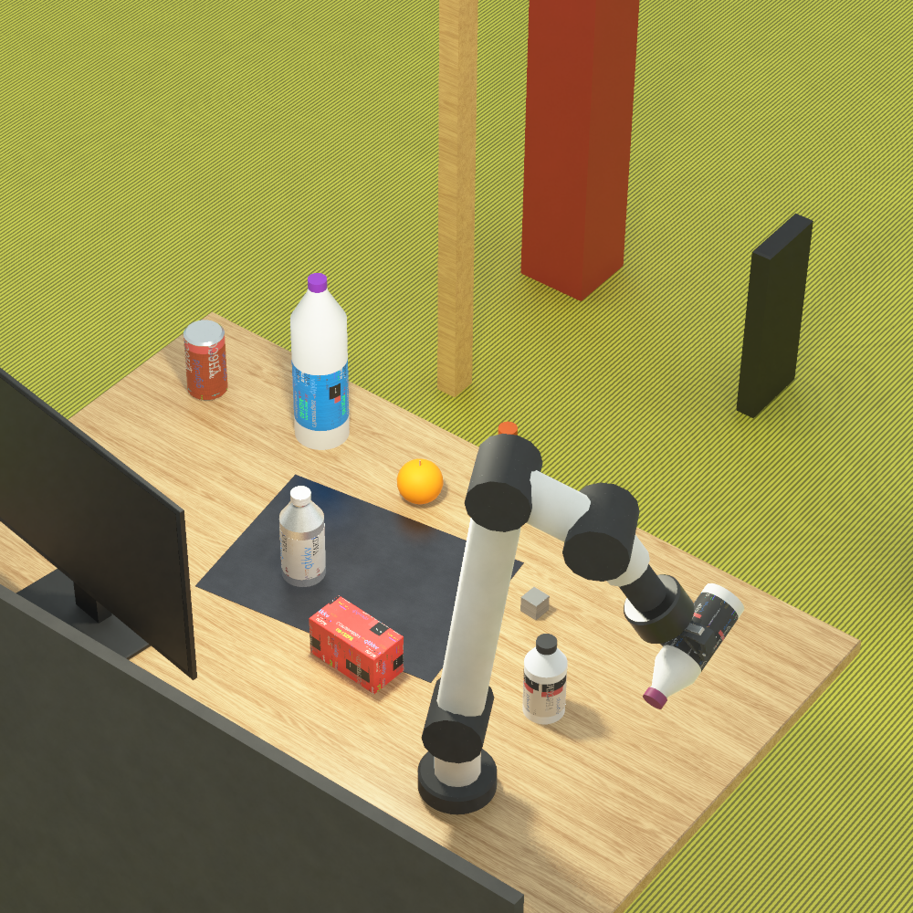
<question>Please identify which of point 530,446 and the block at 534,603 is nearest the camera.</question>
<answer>point 530,446</answer>
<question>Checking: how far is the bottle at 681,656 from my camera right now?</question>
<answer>3.54 meters</answer>
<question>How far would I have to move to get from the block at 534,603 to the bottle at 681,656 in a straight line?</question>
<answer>0.55 meters</answer>
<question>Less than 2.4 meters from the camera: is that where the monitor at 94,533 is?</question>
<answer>no</answer>
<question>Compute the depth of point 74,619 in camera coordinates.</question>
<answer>4.06 meters</answer>
